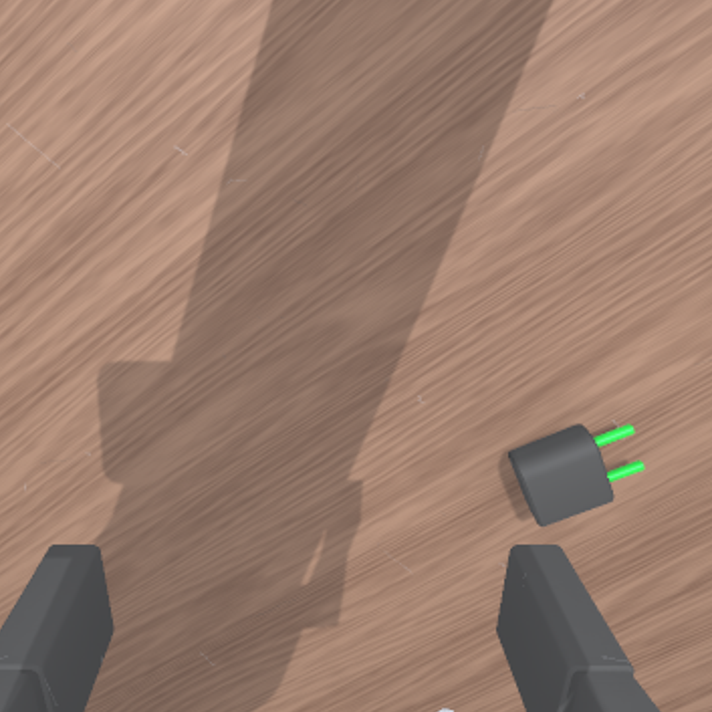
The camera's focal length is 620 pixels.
**Question:** What is the distance between the camera and the plug?
**Answer:** 0.243 metres

**Question:** Which way is the plug, left or right of the gripper jaws?
**Answer:** right

**Question:** Give the lateral move that would center the gripper on the point at [91, 51].
**Answer:** left: 0.067 metres

**Question:** Depth to the point at [91, 51], please.
**Answer:** 0.193 metres

**Question:** Robot, how far up or down in your own frame do you need to shift to line up with the point at [91, 51]?
**Answer:** up: 0.100 metres

